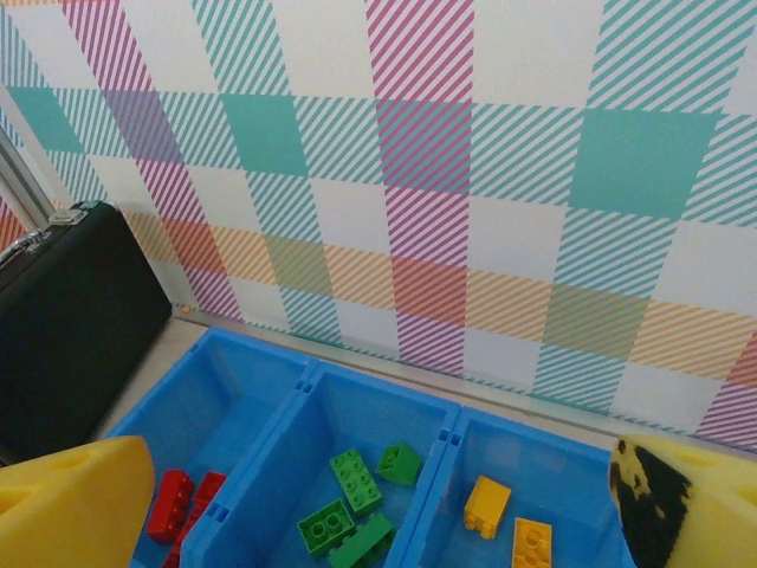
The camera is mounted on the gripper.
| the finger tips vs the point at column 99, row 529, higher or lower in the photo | higher |
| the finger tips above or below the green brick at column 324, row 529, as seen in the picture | above |
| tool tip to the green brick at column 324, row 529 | 16.0 inches |
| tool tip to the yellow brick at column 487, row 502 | 15.8 inches |
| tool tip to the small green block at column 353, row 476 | 16.8 inches |
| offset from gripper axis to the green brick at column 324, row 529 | left 1.9 inches, down 13.1 inches |
